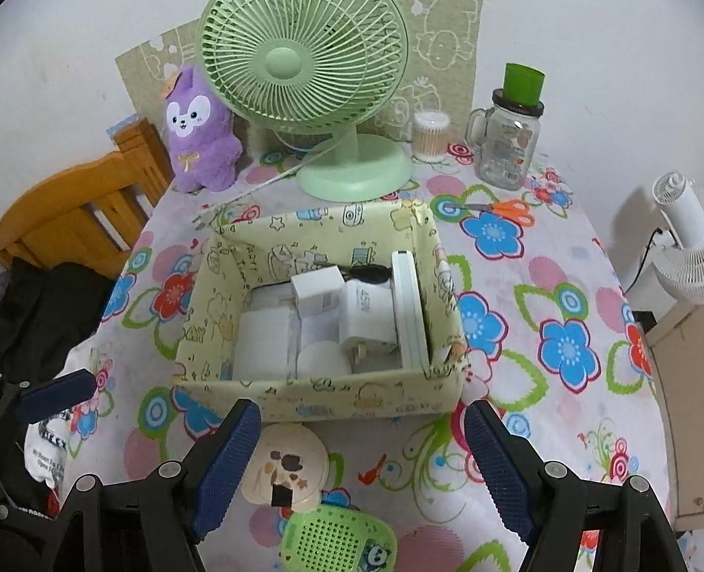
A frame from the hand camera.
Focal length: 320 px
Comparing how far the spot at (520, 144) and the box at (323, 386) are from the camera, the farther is the spot at (520, 144).
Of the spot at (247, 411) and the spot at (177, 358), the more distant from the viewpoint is the spot at (177, 358).
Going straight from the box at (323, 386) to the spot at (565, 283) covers 0.310 metres.
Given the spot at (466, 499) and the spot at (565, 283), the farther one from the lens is the spot at (565, 283).
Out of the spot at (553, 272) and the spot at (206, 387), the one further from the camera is the spot at (553, 272).
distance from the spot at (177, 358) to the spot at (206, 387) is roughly 0.036 metres
